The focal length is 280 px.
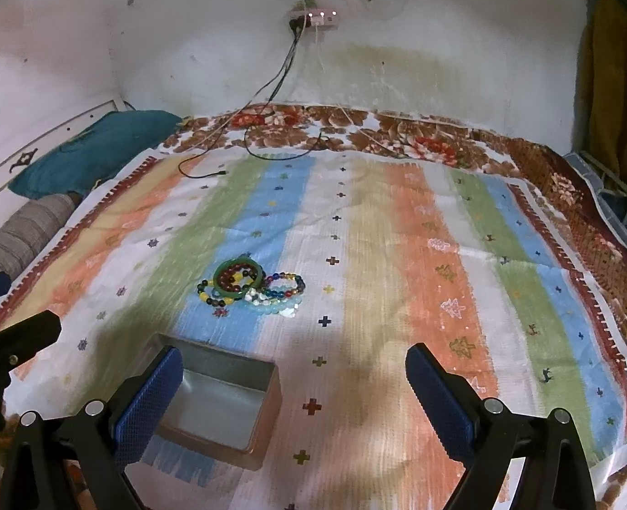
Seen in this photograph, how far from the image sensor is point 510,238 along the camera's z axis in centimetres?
51.1

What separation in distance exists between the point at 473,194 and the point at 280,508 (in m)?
0.756

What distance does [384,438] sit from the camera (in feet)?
0.755

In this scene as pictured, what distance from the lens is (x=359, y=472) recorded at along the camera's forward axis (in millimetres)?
198

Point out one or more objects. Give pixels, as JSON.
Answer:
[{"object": "green bangle", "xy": [237, 277]}]

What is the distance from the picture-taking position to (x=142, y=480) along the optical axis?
0.160 meters

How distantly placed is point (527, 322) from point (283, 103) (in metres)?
1.050

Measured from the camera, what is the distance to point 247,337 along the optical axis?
1.090 ft

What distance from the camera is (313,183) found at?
639 millimetres

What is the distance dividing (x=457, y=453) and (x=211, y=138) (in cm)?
103.7

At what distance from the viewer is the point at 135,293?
1.218 feet

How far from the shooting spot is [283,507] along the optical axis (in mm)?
166

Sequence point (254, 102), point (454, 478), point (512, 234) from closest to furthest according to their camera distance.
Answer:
point (454, 478) < point (512, 234) < point (254, 102)

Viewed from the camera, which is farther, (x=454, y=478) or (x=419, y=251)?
(x=419, y=251)

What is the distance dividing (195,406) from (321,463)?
147 millimetres

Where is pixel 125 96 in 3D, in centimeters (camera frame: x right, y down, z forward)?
(-90.0, -80.4, 98.0)

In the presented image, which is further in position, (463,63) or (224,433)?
(463,63)

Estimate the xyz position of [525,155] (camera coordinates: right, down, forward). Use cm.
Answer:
(80.0, -38.6, 77.9)
